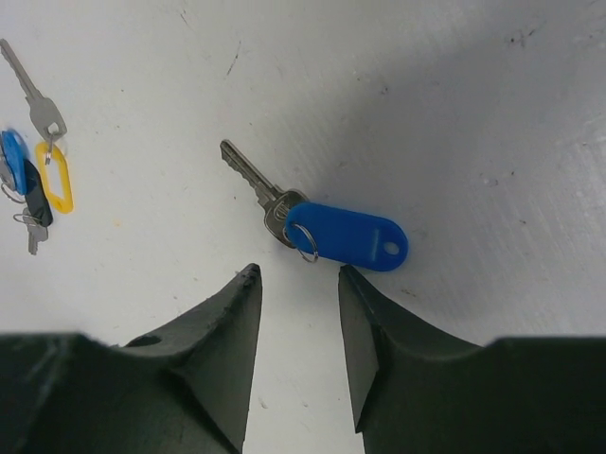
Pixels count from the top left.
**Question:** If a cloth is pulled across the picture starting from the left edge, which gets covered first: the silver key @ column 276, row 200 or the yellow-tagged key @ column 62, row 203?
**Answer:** the yellow-tagged key

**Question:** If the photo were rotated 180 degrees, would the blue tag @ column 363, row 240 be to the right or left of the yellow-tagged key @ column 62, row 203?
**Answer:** left

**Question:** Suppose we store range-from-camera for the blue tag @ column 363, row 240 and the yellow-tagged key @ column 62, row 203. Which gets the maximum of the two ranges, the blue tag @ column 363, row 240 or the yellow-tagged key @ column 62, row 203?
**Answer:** the yellow-tagged key

